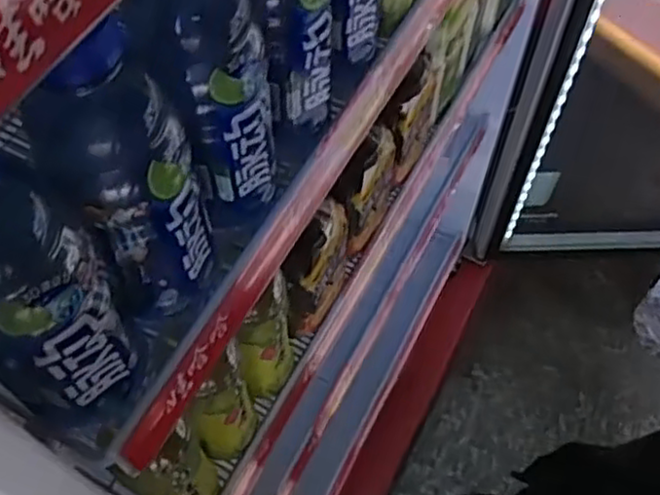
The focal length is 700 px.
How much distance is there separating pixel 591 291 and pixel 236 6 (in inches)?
55.08

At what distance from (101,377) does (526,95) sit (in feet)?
2.926

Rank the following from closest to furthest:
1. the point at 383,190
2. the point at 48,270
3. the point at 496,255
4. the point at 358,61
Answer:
the point at 48,270 < the point at 358,61 < the point at 383,190 < the point at 496,255

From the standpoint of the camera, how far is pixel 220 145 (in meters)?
0.365

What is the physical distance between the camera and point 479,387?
59.39 inches

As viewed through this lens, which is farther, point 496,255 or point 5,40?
point 496,255

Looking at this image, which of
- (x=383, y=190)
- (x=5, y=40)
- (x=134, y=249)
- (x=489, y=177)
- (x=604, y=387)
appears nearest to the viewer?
(x=5, y=40)

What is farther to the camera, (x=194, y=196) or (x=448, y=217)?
(x=448, y=217)

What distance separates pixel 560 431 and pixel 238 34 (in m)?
1.311

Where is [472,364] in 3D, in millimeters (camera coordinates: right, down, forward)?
(309, 255, 1553)

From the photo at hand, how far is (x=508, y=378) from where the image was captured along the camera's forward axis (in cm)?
150.8

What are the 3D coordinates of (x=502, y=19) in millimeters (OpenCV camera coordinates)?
(225, -298, 923)

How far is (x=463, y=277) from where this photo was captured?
4.593ft

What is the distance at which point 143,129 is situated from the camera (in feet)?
1.001

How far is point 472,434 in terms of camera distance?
1.453 m

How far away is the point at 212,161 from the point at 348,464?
0.949 metres

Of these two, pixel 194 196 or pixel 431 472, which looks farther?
pixel 431 472

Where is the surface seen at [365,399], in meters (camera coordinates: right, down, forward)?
(0.062, 0.270, 1.259)

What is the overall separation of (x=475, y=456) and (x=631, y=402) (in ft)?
1.218

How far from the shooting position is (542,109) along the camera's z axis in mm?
1097

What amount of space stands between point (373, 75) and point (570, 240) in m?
0.993

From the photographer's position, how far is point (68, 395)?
12.87 inches

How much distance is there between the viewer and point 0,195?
253 millimetres
